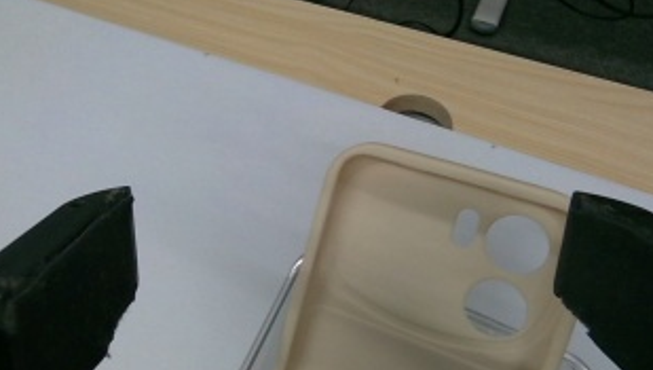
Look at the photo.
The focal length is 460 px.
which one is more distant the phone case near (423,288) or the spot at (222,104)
The spot at (222,104)
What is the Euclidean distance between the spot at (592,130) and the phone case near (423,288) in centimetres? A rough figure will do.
About 19 cm
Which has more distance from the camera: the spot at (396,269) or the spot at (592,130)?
The spot at (592,130)
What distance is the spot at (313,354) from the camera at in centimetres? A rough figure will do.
About 16 cm
